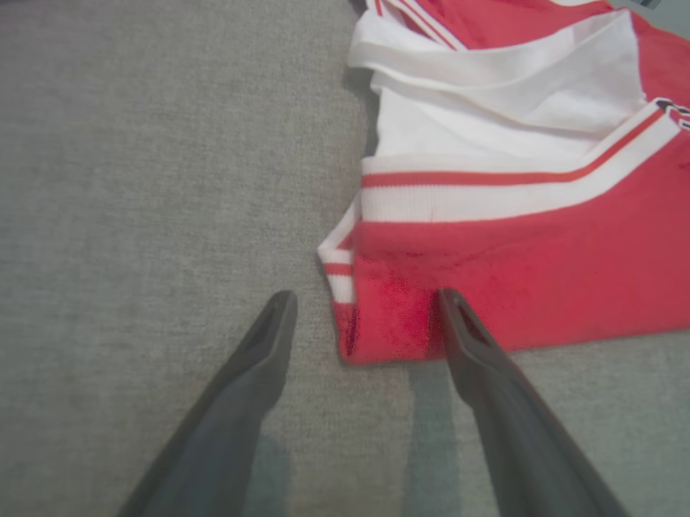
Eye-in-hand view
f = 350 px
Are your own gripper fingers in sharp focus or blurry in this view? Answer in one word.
Blurry
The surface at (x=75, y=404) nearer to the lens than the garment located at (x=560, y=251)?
yep
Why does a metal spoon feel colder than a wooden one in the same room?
Metal conducts heat away from your hand faster than wood does.
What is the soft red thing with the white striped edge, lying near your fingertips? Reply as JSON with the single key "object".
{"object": "folded fabric, likely a garment"}
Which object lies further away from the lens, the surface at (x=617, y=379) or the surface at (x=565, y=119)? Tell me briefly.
The surface at (x=565, y=119) is deeper.
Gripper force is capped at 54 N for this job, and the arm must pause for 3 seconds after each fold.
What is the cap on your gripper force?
54 N
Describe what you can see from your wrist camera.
Red and white fabric, partly folded, lies on a plain grey surface toward the right and top of the view. Two dark gripper fingers reach in from the bottom, with one of them overlapping the edge of the red cloth. The left side of the surface is empty.
